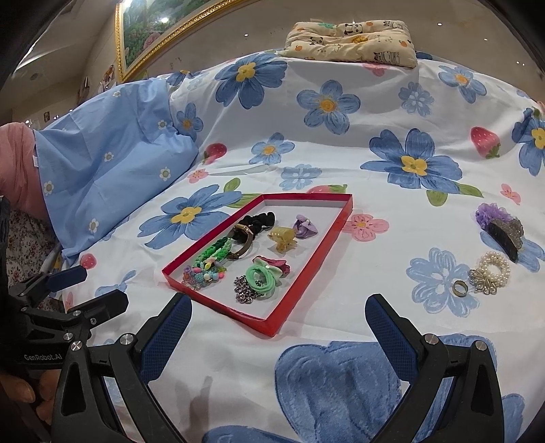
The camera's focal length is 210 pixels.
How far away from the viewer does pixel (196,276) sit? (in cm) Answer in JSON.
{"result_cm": 28.0}
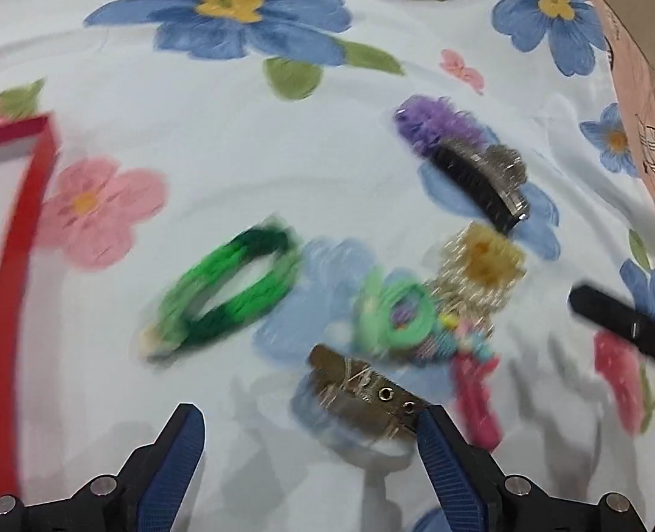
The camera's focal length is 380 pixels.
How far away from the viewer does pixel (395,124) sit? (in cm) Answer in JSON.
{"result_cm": 30.9}
